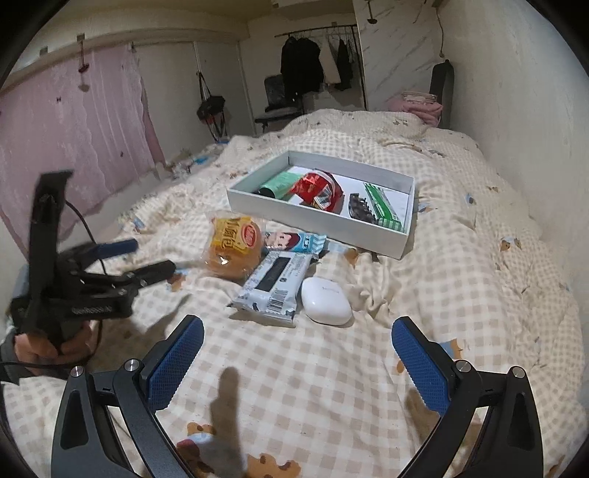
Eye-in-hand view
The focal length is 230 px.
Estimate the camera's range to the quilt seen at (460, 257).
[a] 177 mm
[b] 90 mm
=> a
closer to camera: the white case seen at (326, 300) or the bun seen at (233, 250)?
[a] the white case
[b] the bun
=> a
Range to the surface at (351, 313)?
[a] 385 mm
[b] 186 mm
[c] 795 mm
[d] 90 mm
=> b
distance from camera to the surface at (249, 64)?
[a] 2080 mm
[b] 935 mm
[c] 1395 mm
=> a
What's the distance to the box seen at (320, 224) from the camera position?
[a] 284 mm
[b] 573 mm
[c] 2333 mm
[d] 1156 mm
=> a
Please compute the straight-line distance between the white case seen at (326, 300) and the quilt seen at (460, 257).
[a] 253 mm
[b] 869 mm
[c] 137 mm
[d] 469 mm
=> c
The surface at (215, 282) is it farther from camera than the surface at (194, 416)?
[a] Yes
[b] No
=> a
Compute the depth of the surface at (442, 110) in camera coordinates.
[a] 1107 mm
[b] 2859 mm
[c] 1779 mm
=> a
